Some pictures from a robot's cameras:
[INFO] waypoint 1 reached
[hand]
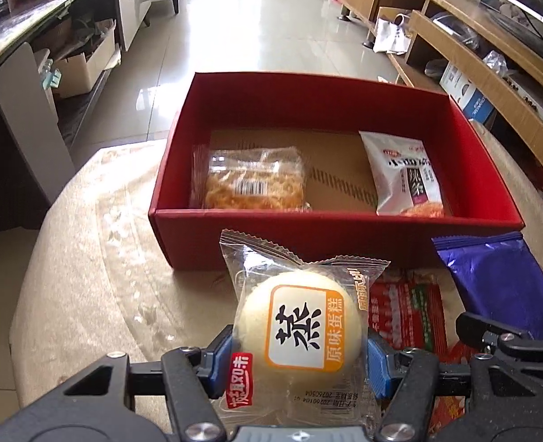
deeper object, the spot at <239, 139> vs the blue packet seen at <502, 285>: The spot at <239, 139>.
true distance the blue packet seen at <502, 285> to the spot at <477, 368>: 0.10 m.
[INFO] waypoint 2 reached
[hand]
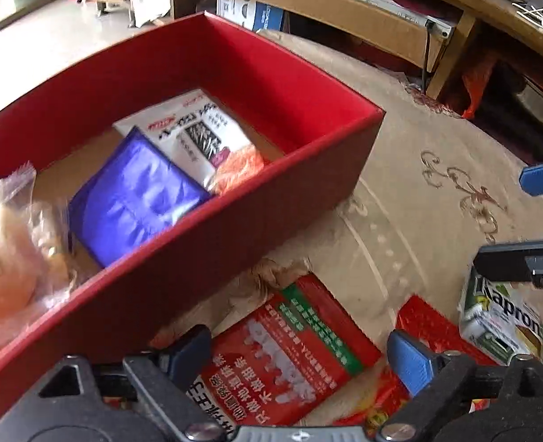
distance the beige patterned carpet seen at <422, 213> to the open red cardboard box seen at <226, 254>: 0.14 m.
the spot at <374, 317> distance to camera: 0.17 m.
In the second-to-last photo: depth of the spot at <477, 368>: 0.08 m.
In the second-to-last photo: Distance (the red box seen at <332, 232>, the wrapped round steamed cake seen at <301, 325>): 0.10 m.
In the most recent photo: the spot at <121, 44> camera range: 0.20 m.
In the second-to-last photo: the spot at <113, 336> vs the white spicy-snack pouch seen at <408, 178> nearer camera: The spot at <113, 336>.
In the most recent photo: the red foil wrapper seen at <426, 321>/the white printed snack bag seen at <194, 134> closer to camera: The red foil wrapper.
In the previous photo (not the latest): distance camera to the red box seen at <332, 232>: 0.21 m.
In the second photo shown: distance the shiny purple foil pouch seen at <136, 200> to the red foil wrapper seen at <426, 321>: 0.17 m.
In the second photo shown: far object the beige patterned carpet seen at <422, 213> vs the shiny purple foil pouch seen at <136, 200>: The beige patterned carpet.
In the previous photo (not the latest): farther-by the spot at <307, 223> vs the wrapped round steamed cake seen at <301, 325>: 0.08 m.
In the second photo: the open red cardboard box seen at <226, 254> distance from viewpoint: 0.15 m.
